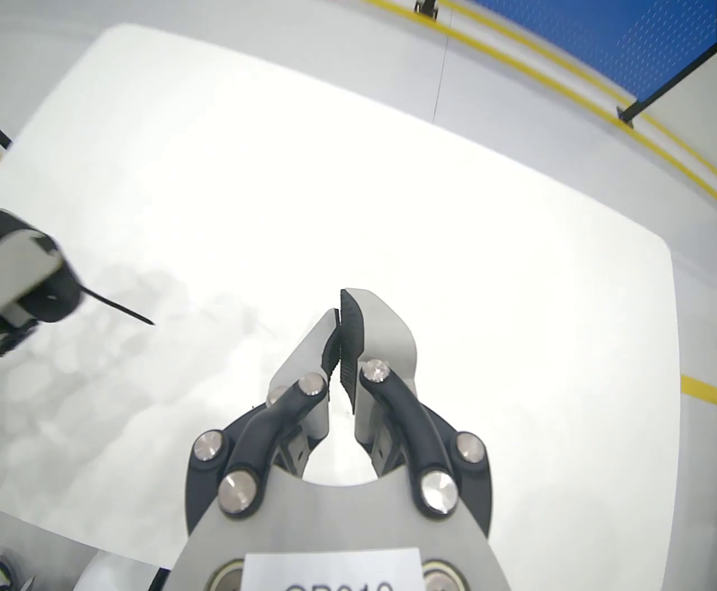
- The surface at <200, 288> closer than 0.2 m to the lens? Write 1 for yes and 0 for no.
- 0
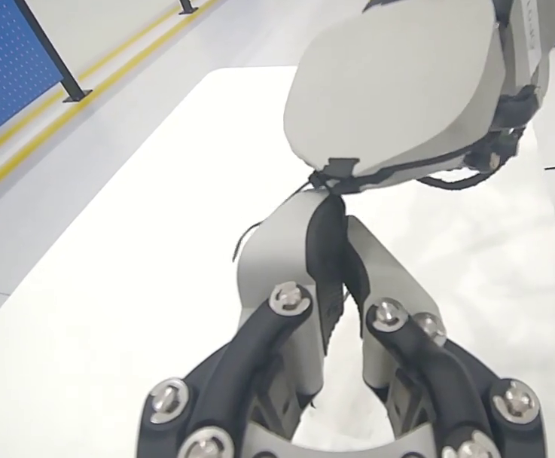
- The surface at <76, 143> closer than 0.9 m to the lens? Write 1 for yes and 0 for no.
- 0
